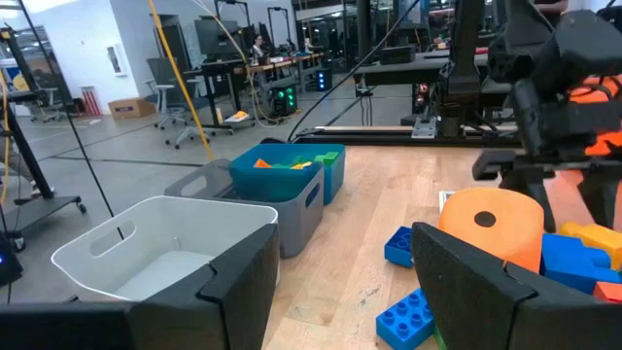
Q: Moving sideways at a steady speed, the orange soft die at (491,217) would exit the picture quickest by heading which way, right or left?
A: Right
Q: If the camera rolled a half turn around its lens axis, which side of the image would the white bin at (187,228) be on, left or right?
A: Right
Q: Does dragging the white bin at (187,228) leftward take it away from the middle of the image?
A: Yes
